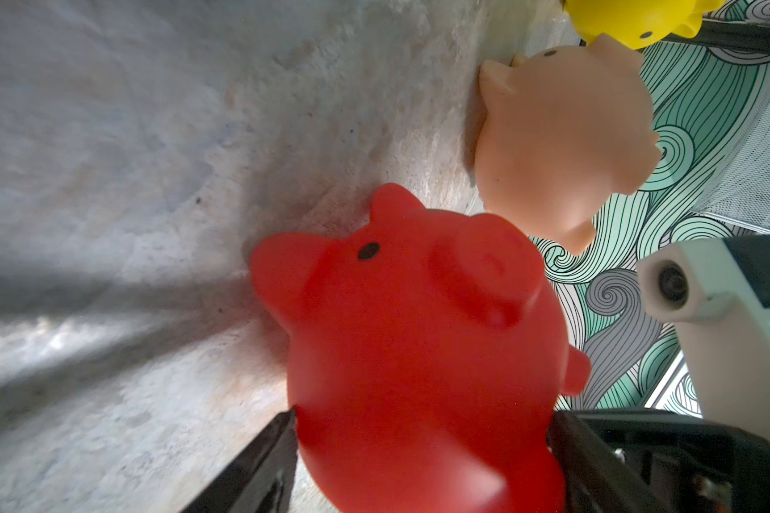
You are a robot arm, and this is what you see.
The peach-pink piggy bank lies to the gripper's right.
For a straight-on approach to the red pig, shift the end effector 0.003 meters to the right and 0.030 meters up.
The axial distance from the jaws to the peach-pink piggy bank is 0.115 meters.
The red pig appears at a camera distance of 0.077 meters.
